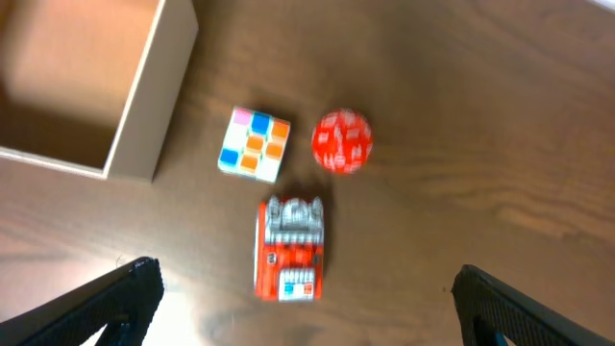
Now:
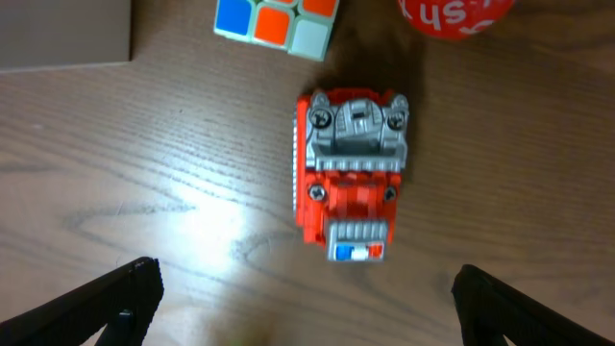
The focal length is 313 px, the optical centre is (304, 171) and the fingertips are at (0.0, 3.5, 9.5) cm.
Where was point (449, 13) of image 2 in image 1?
[337, 161]
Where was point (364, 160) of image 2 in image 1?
[299, 234]
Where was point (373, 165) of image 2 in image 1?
[304, 238]
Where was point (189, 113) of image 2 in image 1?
[185, 219]
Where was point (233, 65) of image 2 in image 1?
[220, 188]
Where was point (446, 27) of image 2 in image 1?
[337, 168]
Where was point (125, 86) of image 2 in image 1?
[145, 200]
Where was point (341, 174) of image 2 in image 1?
[286, 246]
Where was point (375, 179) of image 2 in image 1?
[306, 249]
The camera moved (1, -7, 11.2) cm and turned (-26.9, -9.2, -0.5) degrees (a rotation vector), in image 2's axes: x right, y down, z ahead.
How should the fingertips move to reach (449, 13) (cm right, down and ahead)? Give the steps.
Same point in image 1: (337, 161)
Lens distortion: small
Without the rotation = (337, 161) rotated by (26.9, 9.2, 0.5) degrees = (400, -4)
Shift in x = 400 - 449 = -49 px
Pixels from centre = 400 - 304 = 96 px
Depth = (focal length · move right - pixels from centre · move ahead) / shift = (313 · 1 - 96 · 11.2) / (-49) = (313 - 1075.2) / (-49) = -762.2 / (-49) = 15.6 cm
Right of the camera = (x - centre x) · depth / focal length = (449 - 304) · 15.6 / 313 = 7.2 cm
Down from the camera = (y - centre y) · depth / focal length = (13 - 171) · 15.6 / 313 = -7.9 cm
Offset = (right, down, depth) - fingertips = (7.2, -7.9, 15.6) - (0.0, 3.5, 9.5) = (7.2, -11.4, 6.1) cm
If I closed now, would that point be between the fingertips? no
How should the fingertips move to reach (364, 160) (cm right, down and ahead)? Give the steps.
Same point in image 1: (299, 234)
Lens distortion: small
Without the rotation = (299, 234) rotated by (26.9, 9.2, 0.5) degrees = (351, 84)
Shift in y = 84 - 160 = -76 px
Pixels from centre = 84 - 171 = -87 px
Depth = (focal length · move down - pixels from centre · move ahead) / shift = (313 · (-7) - (-87) · 11.2) / (-76) = (-2191 - (-974.4)) / (-76) = -1216.6 / (-76) = 16.0 cm
Right of the camera = (x - centre x) · depth / focal length = (364 - 304) · 16.0 / 313 = 3.1 cm
Down from the camera = (y - centre y) · depth / focal length = (160 - 171) · 16.0 / 313 = -0.6 cm
Offset = (right, down, depth) - fingertips = (3.1, -0.6, 16.0) - (0.0, 3.5, 9.5) = (3.1, -4.1, 6.5) cm
If I closed now, would that point be between the fingertips? no
